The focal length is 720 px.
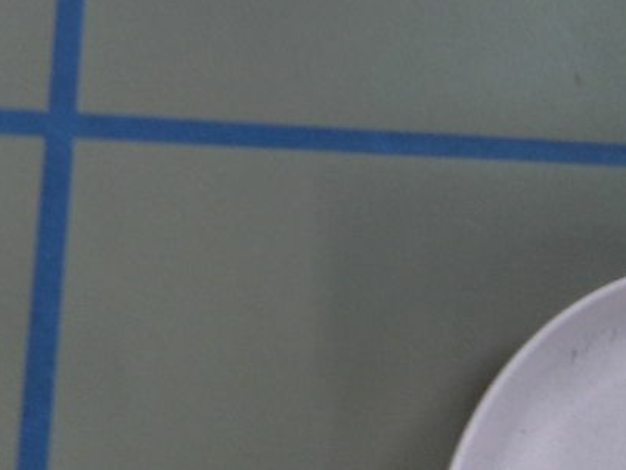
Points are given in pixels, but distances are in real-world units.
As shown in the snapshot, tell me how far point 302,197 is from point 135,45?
0.083 meters

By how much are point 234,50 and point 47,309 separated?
0.116 metres

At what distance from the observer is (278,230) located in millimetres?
264

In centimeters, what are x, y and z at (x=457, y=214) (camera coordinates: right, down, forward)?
(5.6, -0.8, 28.0)

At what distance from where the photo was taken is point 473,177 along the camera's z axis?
0.931 feet

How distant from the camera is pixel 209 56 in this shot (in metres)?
0.270

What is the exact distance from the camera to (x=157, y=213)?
256mm

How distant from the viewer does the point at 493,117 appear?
0.290 meters

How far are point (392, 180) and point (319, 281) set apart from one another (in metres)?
0.049

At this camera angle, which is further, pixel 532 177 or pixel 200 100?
pixel 532 177

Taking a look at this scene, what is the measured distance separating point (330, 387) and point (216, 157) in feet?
0.306

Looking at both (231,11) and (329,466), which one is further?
(231,11)

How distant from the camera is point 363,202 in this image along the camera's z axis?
0.273m

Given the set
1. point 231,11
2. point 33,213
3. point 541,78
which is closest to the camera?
point 33,213

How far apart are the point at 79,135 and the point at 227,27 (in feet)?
0.226

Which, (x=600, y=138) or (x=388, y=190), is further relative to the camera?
(x=600, y=138)

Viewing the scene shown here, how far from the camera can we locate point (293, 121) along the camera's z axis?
272 mm

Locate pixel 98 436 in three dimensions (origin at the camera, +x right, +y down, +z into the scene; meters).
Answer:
(-0.072, 0.068, 0.240)

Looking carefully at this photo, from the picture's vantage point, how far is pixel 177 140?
26.2 cm

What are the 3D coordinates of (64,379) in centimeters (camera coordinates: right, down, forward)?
(-8.4, 4.9, 24.1)

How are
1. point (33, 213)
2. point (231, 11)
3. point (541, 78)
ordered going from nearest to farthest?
1. point (33, 213)
2. point (231, 11)
3. point (541, 78)

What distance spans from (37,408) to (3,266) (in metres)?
0.049

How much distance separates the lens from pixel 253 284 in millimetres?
259
